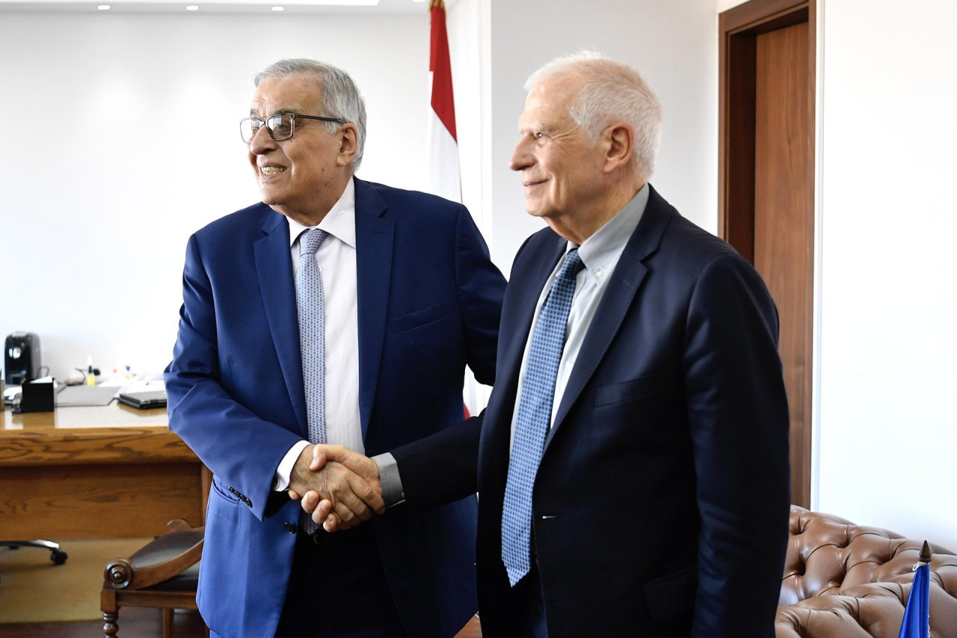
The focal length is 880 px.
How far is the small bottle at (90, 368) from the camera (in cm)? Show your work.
Edges: (90, 355), (90, 385)
True size ≈ 18.4 cm
Size in pixels = 385 - 355 = 30 px
Depth = focal length * true size / size in pixels = 880 * 18.4 / 30 = 539.7 cm
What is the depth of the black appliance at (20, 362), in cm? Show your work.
Edges: (20, 332), (20, 385)
True size ≈ 30.7 cm
Size in pixels = 385 - 332 = 53 px
Depth = focal length * true size / size in pixels = 880 * 30.7 / 53 = 509.7 cm
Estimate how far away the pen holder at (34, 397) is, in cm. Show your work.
Edges: (21, 395), (54, 395)
True size ≈ 13.3 cm
Size in pixels = 54 - 21 = 33 px
Depth = focal length * true size / size in pixels = 880 * 13.3 / 33 = 354.7 cm
